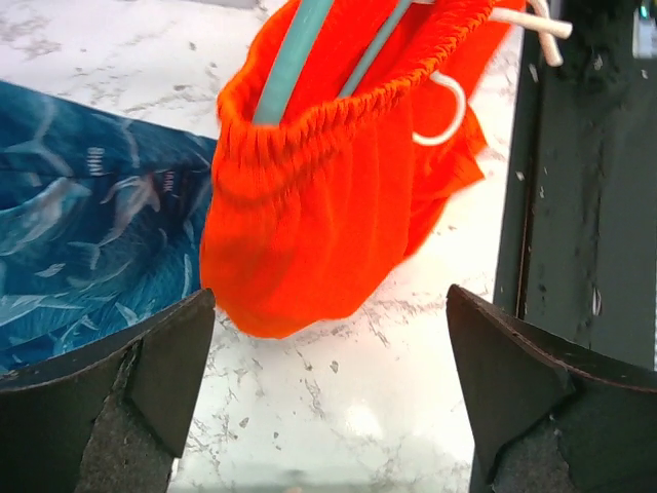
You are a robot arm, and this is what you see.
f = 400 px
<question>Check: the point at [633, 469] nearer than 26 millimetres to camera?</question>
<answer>No</answer>
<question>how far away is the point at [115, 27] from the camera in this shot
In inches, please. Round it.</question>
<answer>20 inches</answer>
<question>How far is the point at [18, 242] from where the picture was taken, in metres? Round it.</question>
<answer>0.22 metres</answer>
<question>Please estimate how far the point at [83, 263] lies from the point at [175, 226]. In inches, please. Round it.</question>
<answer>4 inches</answer>
